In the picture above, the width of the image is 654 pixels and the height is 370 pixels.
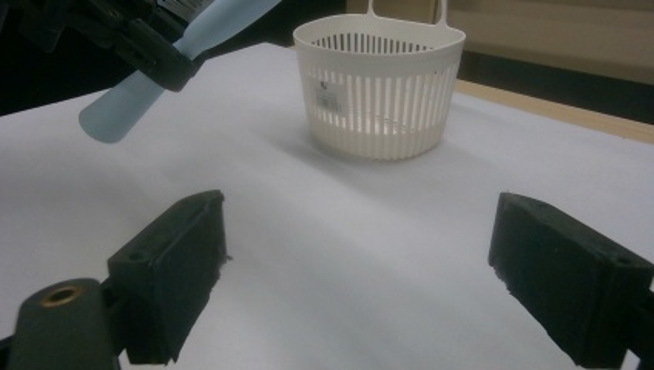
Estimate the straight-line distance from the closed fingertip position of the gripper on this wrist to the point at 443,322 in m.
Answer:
0.12

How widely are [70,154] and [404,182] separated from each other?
0.36 metres

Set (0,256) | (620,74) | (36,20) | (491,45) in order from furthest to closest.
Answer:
1. (491,45)
2. (620,74)
3. (0,256)
4. (36,20)

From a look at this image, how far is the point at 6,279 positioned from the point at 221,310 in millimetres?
164

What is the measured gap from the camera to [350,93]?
287 millimetres

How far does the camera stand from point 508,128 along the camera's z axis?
0.36m

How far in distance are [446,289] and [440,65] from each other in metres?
0.18

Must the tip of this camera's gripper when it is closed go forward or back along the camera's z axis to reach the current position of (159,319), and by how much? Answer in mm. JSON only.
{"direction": "back", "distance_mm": 49}

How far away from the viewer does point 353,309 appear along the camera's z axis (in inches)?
7.95

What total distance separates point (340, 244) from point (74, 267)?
0.19 m

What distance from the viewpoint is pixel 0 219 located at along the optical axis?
28.9 centimetres

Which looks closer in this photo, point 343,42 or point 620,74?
point 343,42

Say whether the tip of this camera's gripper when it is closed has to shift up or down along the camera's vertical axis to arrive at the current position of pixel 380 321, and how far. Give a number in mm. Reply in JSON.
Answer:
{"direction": "down", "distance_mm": 74}

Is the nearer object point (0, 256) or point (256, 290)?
point (256, 290)

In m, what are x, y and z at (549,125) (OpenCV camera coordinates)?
(0.246, -0.064, 0.367)

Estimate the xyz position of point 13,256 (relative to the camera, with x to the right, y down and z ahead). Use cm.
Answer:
(-23.9, 5.5, 25.3)

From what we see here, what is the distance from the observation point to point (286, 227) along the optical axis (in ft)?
0.85

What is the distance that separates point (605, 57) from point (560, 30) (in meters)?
0.20

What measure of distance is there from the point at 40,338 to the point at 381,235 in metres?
0.22

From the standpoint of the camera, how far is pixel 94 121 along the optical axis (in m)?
0.23

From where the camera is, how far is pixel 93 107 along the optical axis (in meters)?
0.23

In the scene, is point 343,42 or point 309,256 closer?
point 309,256

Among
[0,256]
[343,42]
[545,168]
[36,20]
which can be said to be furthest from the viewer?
[343,42]

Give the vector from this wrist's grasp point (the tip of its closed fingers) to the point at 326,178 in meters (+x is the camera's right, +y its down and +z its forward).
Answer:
(-0.010, -0.012, 0.195)

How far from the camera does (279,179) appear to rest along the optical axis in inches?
12.17

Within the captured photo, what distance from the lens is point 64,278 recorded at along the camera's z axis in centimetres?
23.3

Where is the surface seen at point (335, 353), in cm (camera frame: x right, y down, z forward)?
(0.4, 9.2, 18.1)
